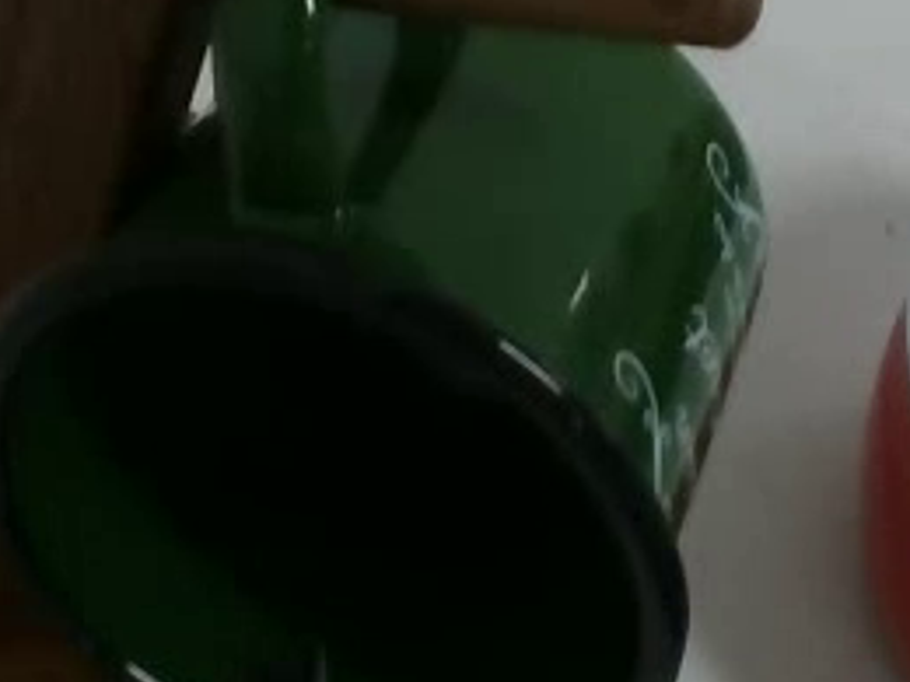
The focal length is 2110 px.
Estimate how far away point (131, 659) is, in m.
0.30
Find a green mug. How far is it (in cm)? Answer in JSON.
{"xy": [372, 400], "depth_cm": 31.0}
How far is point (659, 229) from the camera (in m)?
0.25
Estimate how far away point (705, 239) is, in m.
0.26
